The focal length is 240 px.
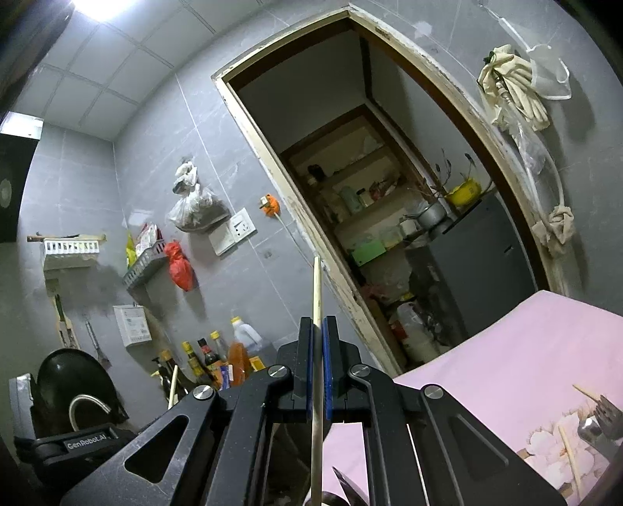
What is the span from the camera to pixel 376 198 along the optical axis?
188.9cm

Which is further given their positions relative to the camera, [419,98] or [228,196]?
[419,98]

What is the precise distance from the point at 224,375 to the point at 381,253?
4.675 feet

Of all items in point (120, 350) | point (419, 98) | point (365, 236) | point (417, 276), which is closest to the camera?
point (120, 350)

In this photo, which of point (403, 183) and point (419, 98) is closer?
point (419, 98)

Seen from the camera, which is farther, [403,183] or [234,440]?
[403,183]

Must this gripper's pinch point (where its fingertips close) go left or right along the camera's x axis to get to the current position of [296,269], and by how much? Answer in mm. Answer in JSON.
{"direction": "left", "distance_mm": 50}

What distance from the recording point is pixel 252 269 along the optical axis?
74.4 cm

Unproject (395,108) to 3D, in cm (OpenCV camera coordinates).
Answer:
(59.2, -111.0, 139.0)

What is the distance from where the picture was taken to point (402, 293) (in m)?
1.732

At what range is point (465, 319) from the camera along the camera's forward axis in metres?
0.918

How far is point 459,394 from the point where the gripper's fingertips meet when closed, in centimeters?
26.7

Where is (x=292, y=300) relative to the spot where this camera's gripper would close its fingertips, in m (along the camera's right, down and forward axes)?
(-0.064, 0.079, 0.592)

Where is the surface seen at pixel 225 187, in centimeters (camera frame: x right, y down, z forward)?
(-30.2, -25.8, 75.5)

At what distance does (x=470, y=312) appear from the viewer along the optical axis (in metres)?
0.912

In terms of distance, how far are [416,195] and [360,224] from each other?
0.543m

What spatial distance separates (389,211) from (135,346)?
1.951 m

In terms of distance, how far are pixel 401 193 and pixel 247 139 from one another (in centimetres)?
150.4

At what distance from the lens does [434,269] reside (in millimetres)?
1005

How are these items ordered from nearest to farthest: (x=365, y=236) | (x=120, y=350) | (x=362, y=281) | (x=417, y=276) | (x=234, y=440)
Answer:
1. (x=234, y=440)
2. (x=120, y=350)
3. (x=417, y=276)
4. (x=362, y=281)
5. (x=365, y=236)

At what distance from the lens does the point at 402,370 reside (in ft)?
2.364

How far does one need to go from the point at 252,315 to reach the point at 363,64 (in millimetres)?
1751

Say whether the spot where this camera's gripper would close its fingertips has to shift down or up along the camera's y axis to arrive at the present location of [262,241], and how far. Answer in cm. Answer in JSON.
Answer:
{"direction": "up", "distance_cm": 10.3}

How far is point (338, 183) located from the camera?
1991mm

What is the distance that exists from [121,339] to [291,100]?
1.932 m

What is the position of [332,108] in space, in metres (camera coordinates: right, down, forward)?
(0.176, -1.390, 1.834)

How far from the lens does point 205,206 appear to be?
687mm
